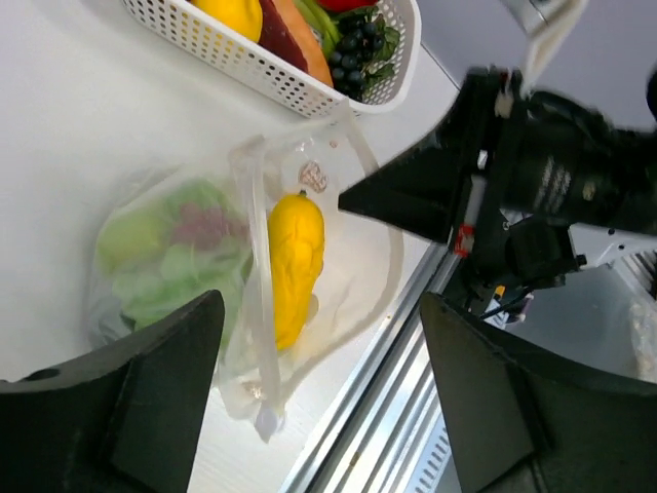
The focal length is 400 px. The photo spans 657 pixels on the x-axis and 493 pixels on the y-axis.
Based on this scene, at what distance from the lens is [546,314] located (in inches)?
25.19

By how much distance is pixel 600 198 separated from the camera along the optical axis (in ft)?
0.701

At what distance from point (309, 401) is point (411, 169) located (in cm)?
27.6

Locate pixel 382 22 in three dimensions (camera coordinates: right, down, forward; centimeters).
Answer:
(6.7, -29.3, 51.0)

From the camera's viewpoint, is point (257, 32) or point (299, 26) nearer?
point (257, 32)

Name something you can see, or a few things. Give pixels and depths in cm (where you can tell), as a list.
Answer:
- yellow fruit (295, 262): 29.1 cm
- bag (164, 257)

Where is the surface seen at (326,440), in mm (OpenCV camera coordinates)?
(-3, 200, 419)

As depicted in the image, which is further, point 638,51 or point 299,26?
point 638,51

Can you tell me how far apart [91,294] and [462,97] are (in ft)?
1.042

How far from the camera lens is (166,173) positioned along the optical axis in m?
0.403

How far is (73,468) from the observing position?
6.3cm

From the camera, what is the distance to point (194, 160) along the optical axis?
41.9 centimetres

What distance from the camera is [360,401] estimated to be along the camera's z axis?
0.448 m

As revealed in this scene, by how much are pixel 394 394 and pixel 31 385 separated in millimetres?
451

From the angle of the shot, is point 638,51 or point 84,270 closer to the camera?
point 84,270

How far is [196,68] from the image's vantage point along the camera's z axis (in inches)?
17.52

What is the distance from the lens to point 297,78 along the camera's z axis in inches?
16.33

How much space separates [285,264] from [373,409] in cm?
24.8
